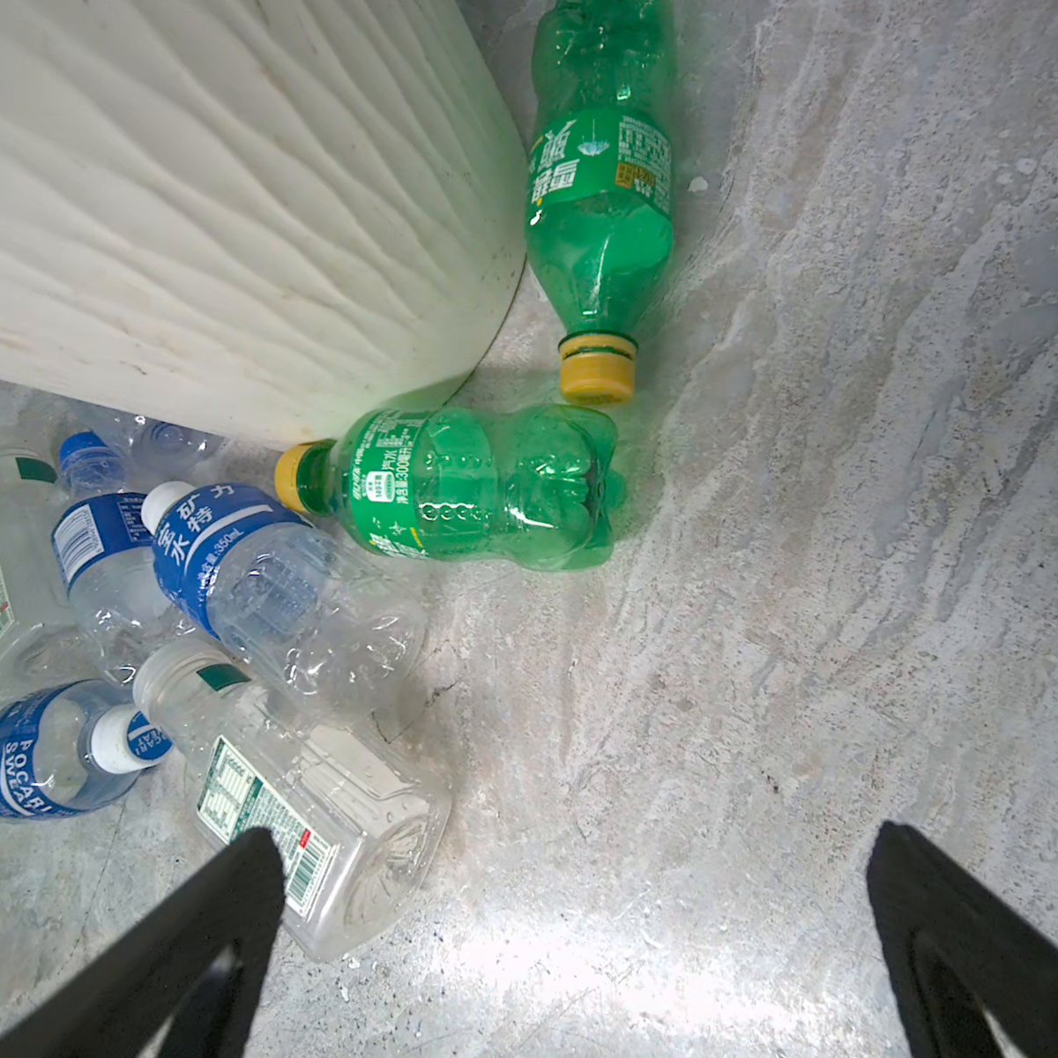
Q: Leave the rightmost of the two items and take the other. Which one gets taken, the yellow cap at (599, 358) or the white cap at (111, 751)?
A: The white cap.
Q: Shifting the yellow cap at (599, 358) which way, left or right in the camera view, would widen the horizontal gap between it and the white cap at (111, 751)?
A: Right.
